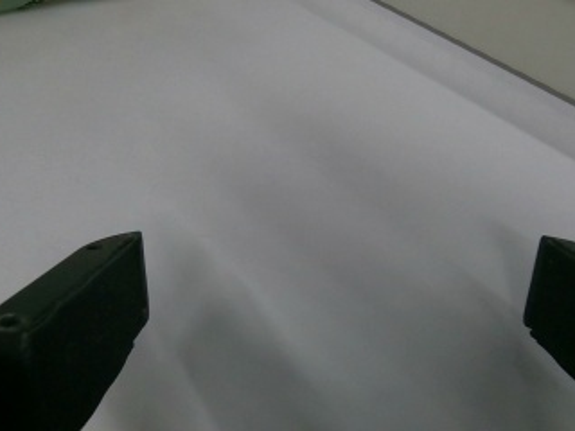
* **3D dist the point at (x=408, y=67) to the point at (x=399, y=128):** 2.7 cm
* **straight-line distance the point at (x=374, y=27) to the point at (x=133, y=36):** 9.7 cm
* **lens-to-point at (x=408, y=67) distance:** 14.0 cm
